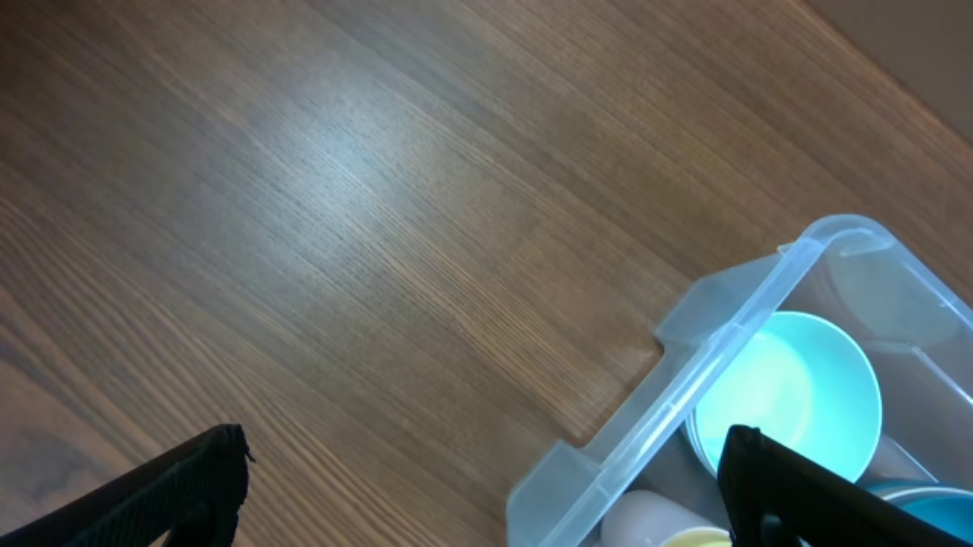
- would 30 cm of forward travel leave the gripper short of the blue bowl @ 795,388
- no
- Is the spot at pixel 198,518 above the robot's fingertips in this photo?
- no
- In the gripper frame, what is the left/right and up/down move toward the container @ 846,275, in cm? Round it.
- 20 cm right; 5 cm down
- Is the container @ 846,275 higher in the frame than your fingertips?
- yes
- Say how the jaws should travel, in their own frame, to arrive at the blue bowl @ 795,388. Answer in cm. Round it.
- 22 cm right; 15 cm down; 20 cm forward
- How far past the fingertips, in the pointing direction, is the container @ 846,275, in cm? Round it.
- 17 cm
